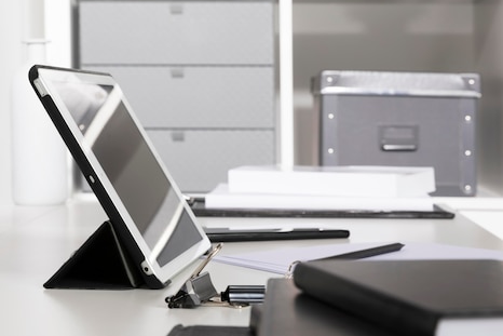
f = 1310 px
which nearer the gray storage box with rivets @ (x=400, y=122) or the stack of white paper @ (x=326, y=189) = stack of white paper
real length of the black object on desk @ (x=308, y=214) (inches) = 11.6
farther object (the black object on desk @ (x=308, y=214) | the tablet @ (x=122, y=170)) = black object on desk
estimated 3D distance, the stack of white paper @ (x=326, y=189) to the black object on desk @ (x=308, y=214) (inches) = 2.7
